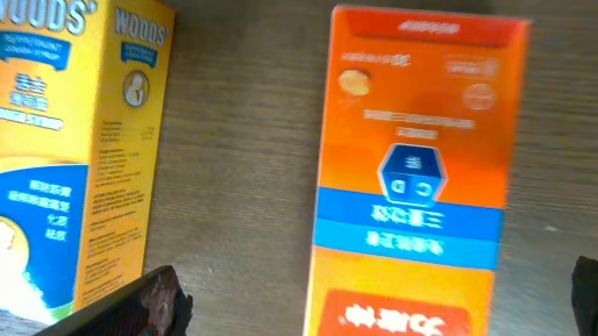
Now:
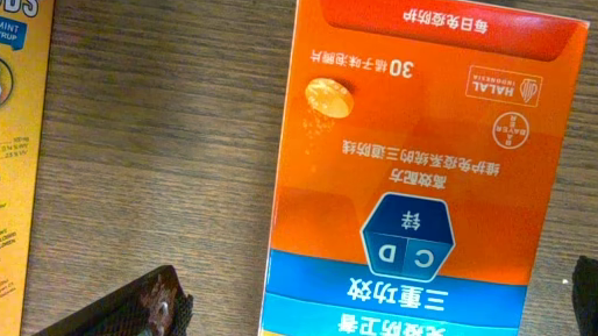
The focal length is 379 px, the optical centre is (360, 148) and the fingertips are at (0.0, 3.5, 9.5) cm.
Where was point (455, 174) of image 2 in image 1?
[442, 129]
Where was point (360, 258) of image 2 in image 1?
[379, 190]
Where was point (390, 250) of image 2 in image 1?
[400, 184]
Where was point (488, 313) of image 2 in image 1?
[474, 229]
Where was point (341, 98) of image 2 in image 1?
[363, 82]
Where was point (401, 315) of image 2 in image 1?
[411, 231]
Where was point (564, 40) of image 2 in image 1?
[513, 32]
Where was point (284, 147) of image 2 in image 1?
[326, 116]
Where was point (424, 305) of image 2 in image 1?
[427, 223]
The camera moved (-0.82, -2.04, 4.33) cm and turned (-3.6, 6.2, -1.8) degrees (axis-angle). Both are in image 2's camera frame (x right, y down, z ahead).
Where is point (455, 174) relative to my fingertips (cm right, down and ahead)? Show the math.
Same point in image 1: (442, 129)
Lens distortion: small
Corrected for the turn = (442, 129) rotated by (3.6, -6.2, 1.8) degrees = (401, 107)
Disparity in y = 107 − 174 = -67 px
Pixels from centre = 107 − 148 = -41 px
Depth = (focal length × move down − pixels from centre × move ahead) ÷ disparity = (379 × (-2.04) − (-41) × 4.33) ÷ (-67) = (-773.16 − (-177.53)) ÷ (-67) = -595.63 ÷ (-67) = 8.9 cm
Right of the camera = (x − centre x) × depth ÷ focal length = (455 − 360) × 8.9 ÷ 379 = 2.2 cm
Down from the camera = (y − centre y) × depth ÷ focal length = (174 − 148) × 8.9 ÷ 379 = 0.6 cm
From the fingertips = (right, down, depth) − fingertips = (2.2, 0.6, 8.9) − (0.0, 3.5, 9.5) = (2.2, -2.9, -0.6) cm
Between the fingers? no
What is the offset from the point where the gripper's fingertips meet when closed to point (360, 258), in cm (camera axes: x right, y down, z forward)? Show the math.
Same point in image 1: (379, 190)
Lens distortion: small
Corrected for the turn = (379, 190) rotated by (3.6, -6.2, 1.8) degrees = (337, 166)
Disparity in y = 166 − 258 = -92 px
Pixels from centre = 166 − 148 = 18 px
Depth = (focal length × move down − pixels from centre × move ahead) ÷ disparity = (379 × (-2.04) − 18 × 4.33) ÷ (-92) = (-773.16 − 77.94) ÷ (-92) = -851.1 ÷ (-92) = 9.3 cm
Right of the camera = (x − centre x) × depth ÷ focal length = (360 − 360) × 9.3 ÷ 379 = 0.0 cm
Down from the camera = (y − centre y) × depth ÷ focal length = (258 − 148) × 9.3 ÷ 379 = 2.7 cm
From the fingertips = (right, down, depth) − fingertips = (0.0, 2.7, 9.3) − (0.0, 3.5, 9.5) = (0.0, -0.8, -0.2) cm
Between the fingers? yes
